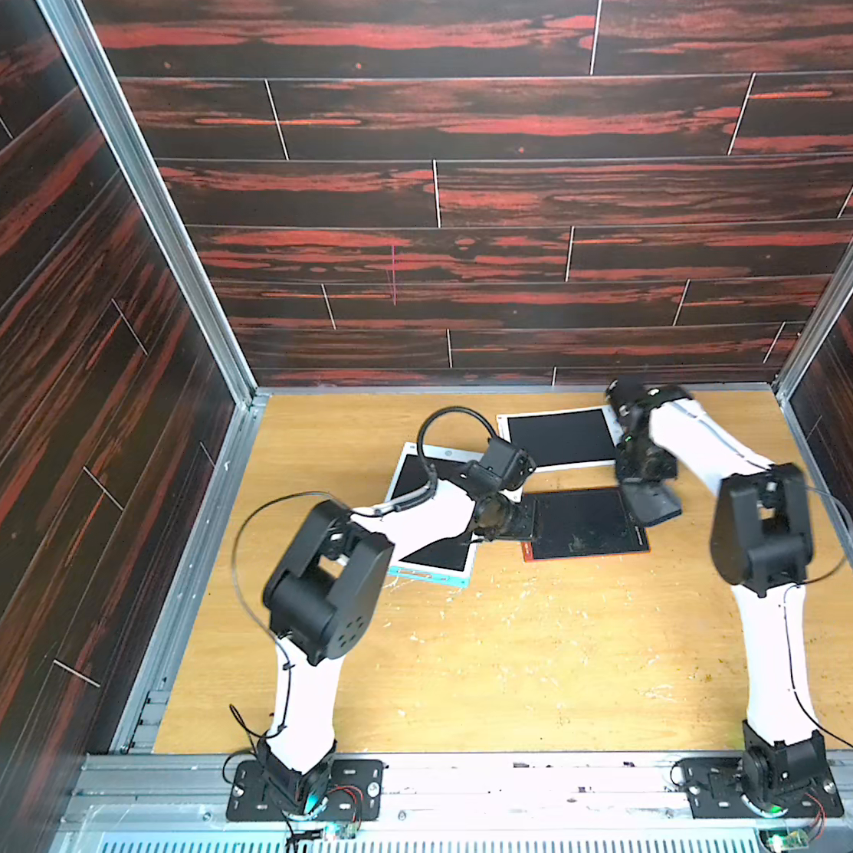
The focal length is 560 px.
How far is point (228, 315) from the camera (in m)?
1.109
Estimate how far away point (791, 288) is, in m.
1.061
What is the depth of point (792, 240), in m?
0.982
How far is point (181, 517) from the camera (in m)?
1.020
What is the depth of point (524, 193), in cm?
89.8
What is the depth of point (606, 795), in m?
0.756
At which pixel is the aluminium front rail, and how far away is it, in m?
(446, 804), 0.743 m
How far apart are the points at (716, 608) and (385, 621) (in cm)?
53.8
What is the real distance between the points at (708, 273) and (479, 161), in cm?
46.2
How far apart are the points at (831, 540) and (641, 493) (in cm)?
33.7
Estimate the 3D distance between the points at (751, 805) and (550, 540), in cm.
45.8
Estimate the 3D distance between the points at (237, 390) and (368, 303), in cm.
38.5
